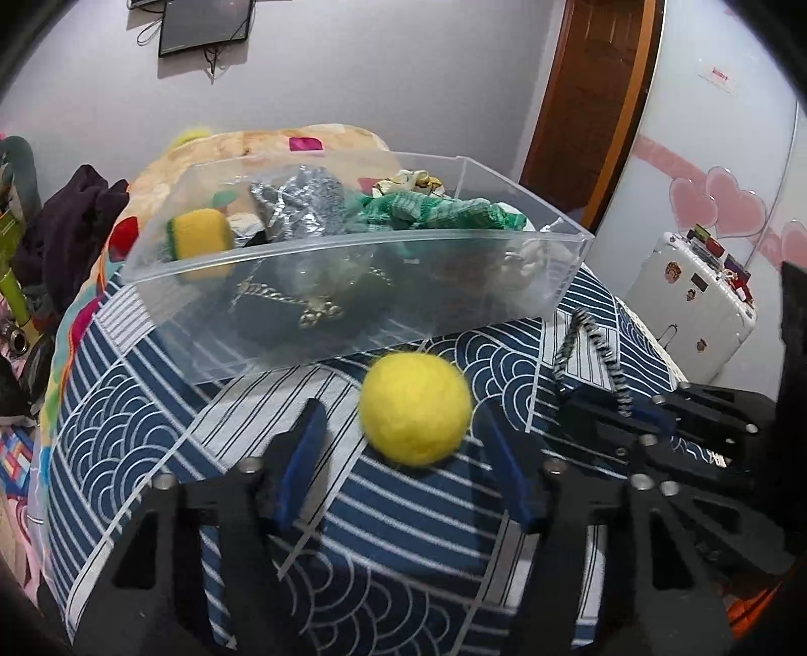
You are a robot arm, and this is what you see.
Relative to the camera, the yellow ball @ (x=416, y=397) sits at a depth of 11.4 centimeters.
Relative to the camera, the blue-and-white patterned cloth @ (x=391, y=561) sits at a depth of 9.5 centimeters.
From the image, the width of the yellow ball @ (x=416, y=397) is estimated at 4.6 centimeters.
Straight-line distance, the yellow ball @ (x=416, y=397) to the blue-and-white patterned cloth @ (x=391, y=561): 6.8 centimeters.
